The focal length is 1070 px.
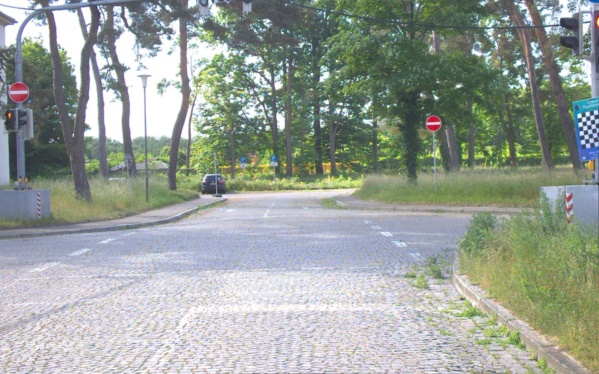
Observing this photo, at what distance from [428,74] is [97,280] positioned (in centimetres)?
2828

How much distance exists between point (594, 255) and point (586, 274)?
335mm

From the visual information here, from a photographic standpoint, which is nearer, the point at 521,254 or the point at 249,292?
the point at 521,254

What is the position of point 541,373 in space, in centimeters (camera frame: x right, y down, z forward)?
(188, 145, 822)

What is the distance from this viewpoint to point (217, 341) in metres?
9.37

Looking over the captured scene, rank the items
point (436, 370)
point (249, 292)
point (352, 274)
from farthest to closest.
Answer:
point (352, 274) → point (249, 292) → point (436, 370)

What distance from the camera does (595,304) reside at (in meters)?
9.37

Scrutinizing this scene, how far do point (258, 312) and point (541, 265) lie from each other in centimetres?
304

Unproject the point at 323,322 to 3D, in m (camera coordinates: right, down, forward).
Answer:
(0.26, 1.38, 10.65)

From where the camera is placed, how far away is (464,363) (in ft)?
28.1

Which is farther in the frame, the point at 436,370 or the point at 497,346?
the point at 497,346

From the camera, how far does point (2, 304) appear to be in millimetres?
13165

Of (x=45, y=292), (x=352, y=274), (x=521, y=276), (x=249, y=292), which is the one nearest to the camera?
(x=521, y=276)

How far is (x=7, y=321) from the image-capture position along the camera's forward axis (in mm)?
11453

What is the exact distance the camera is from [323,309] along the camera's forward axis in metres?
11.6

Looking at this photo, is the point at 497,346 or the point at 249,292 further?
the point at 249,292

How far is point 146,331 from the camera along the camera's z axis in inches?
402

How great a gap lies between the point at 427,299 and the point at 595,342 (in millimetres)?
4439

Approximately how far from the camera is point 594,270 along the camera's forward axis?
1062cm

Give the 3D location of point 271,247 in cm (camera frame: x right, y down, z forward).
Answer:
(-49, 121, 2021)

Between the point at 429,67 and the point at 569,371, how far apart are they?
116 ft

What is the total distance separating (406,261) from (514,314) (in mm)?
6630

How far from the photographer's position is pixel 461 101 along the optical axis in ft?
143
